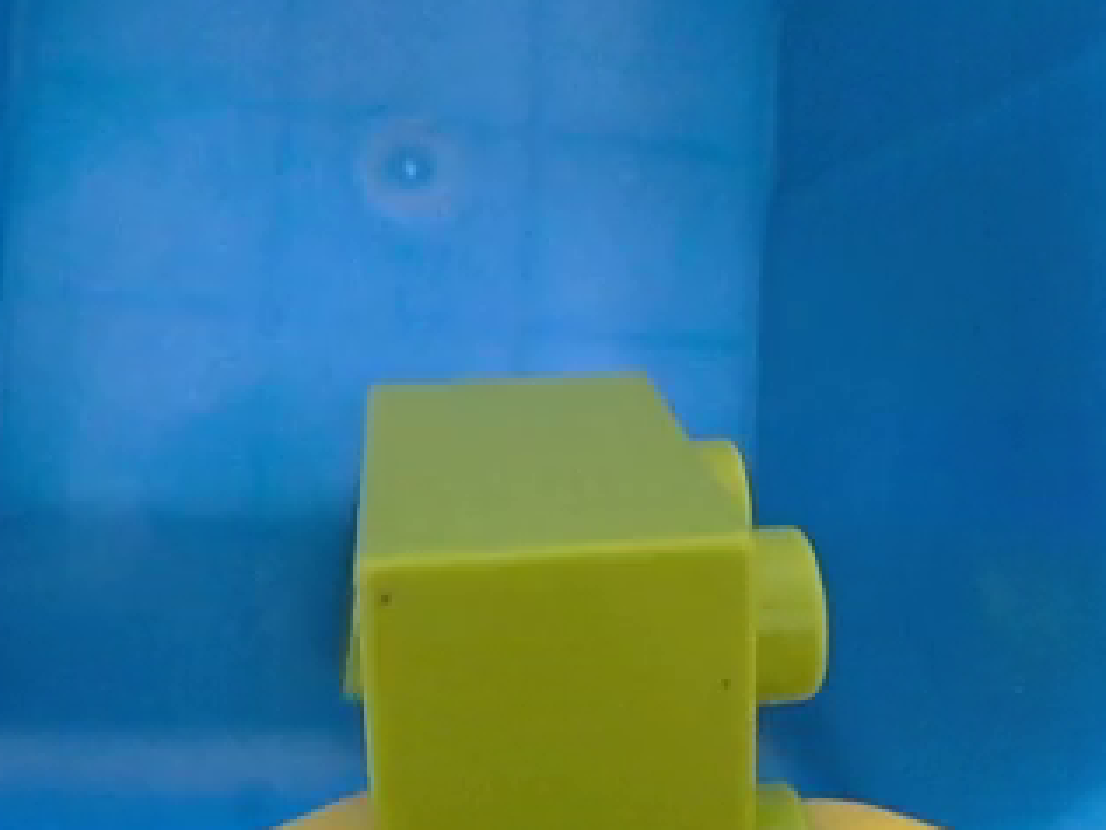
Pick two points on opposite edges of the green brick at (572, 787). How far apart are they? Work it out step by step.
Actual span ~ 1.9 cm
Edge pixels: (376, 787), (750, 787)
Span in the image = 750 - 376 = 374 px
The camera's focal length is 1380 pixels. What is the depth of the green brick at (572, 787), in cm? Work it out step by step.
Depth = focal length * actual span / span in the image = 1380 * 1.9 / 374 = 7.0 cm
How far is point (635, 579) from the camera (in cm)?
6.5
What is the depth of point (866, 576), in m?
0.196
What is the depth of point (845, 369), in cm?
20.7
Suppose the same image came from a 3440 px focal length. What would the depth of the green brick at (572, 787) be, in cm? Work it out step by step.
Depth = focal length * actual span / span in the image = 3440 * 1.9 / 374 = 17.5 cm
